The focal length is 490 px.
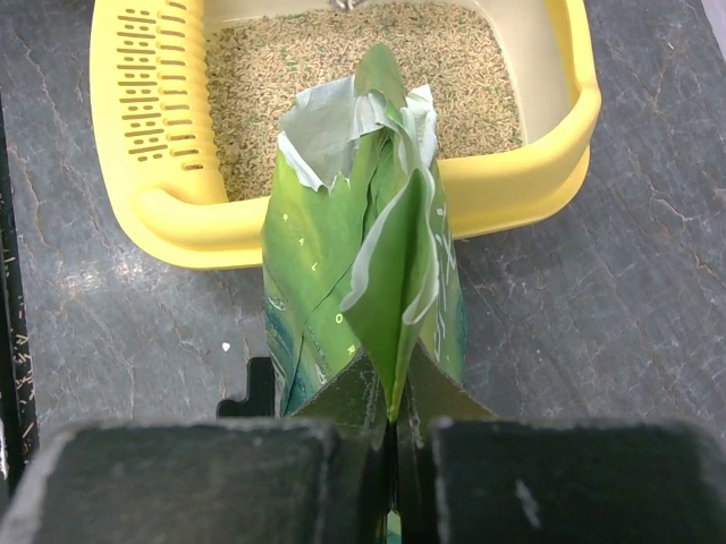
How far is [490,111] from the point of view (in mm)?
453

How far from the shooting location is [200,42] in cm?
38.7

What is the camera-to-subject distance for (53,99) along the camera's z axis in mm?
454

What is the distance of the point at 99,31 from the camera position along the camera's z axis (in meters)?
0.37

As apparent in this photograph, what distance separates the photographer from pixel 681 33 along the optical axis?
0.49 meters

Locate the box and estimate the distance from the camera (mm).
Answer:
(511, 181), 313 mm

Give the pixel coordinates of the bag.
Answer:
(352, 261)

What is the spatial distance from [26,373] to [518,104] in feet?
1.58

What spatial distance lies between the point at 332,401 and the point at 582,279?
1.339 ft

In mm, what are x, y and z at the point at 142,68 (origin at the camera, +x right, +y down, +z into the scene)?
(-159, -148, 365)

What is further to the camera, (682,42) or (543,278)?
(682,42)

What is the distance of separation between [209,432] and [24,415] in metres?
0.46

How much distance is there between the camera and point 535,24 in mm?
404

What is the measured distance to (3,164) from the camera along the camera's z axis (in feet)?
1.46

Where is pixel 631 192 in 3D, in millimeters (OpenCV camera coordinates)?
(261, -78, 455)

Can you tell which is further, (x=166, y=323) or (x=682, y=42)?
(x=682, y=42)

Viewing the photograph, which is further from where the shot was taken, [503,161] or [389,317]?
[503,161]

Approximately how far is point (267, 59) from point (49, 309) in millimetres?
287

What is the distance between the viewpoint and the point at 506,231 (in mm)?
443
